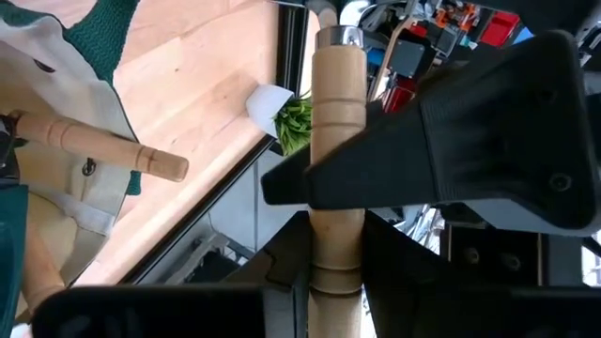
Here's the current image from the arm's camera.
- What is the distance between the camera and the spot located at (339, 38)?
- 0.091 meters.
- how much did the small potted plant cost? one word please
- unknown
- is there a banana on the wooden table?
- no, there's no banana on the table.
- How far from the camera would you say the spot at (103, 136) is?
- 0.176 meters.
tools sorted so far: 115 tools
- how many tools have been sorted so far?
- 115 tools have been sorted so far.
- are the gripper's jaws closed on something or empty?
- they're closed on a wooden handle.
